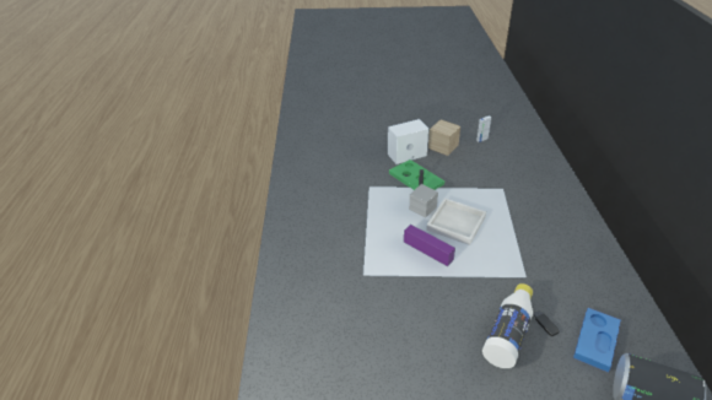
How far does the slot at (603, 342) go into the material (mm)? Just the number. 7
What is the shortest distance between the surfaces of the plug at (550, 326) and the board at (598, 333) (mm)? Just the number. 32
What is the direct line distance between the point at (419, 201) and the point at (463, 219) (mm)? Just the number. 103
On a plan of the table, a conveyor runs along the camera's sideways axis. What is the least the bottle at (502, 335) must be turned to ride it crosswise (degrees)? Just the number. 31
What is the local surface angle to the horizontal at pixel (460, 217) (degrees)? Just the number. 1
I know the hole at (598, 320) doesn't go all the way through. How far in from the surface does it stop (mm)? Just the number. 8
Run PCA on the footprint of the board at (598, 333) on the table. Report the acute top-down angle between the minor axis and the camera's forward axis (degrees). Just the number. 59
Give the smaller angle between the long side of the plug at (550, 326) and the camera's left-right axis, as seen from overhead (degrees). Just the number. 65
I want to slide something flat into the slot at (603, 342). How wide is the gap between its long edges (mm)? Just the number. 24
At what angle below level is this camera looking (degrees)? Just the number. 40
